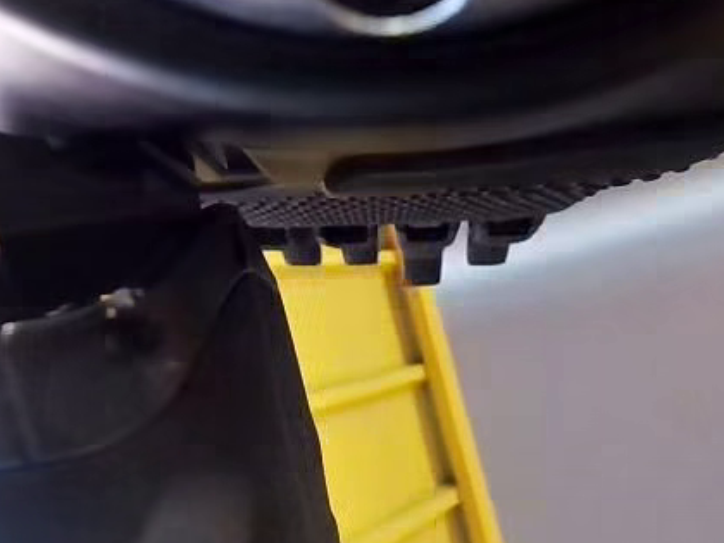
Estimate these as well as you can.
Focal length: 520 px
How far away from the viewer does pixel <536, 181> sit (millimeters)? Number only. 68
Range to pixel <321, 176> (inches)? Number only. 2.7
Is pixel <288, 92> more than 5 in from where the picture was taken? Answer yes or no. no
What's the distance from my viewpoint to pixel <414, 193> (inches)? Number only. 2.7
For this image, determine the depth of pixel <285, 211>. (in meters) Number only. 0.082
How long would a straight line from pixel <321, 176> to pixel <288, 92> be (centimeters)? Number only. 1.5
